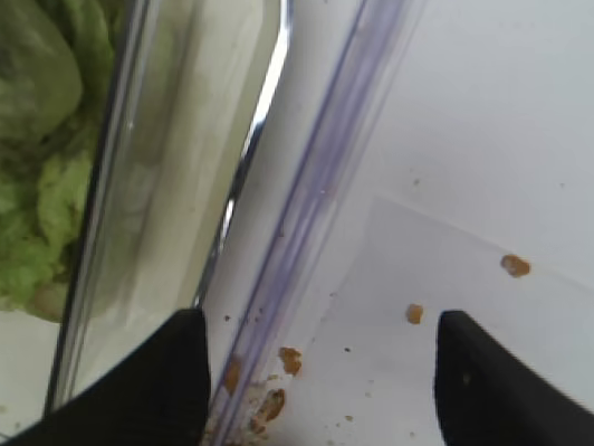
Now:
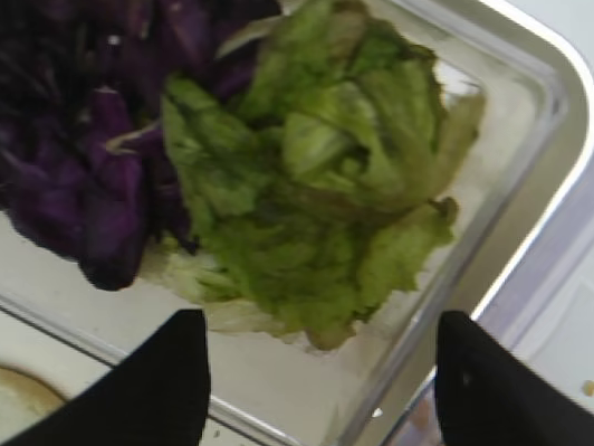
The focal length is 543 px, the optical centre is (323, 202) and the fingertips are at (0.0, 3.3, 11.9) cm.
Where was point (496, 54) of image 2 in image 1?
out of view
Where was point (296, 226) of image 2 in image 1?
out of view
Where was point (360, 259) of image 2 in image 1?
[35, 206]
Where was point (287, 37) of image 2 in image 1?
out of view
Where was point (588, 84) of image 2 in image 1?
out of view
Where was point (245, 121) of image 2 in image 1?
out of view
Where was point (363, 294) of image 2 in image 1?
[50, 249]
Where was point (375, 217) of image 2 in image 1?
[26, 148]
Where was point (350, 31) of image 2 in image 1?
out of view
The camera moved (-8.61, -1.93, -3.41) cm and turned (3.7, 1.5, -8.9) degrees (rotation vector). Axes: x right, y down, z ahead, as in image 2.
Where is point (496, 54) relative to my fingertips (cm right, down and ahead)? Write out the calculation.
In image 1: out of view, so can't triangulate
Depth: about 17.7 cm
Right of the camera = (x - centre x) * depth / focal length = (496 - 323) * 17.7 / 543 = 5.6 cm
Down from the camera = (y - centre y) * depth / focal length = (54 - 202) * 17.7 / 543 = -4.8 cm
From the fingertips = (right, down, depth) - fingertips = (5.6, -4.8, 17.7) - (0.0, 3.3, 11.9) = (5.6, -8.1, 5.8) cm
Would closing now pinch that exact spot? no
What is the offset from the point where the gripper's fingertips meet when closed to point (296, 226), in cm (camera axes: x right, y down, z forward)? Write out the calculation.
In image 1: out of view, so can't triangulate
Depth: about 16.1 cm
Right of the camera = (x - centre x) * depth / focal length = (296 - 323) * 16.1 / 543 = -0.8 cm
Down from the camera = (y - centre y) * depth / focal length = (226 - 202) * 16.1 / 543 = 0.7 cm
From the fingertips = (right, down, depth) - fingertips = (-0.8, 0.7, 16.1) - (0.0, 3.3, 11.9) = (-0.8, -2.6, 4.2) cm
Would closing now pinch that exact spot? no
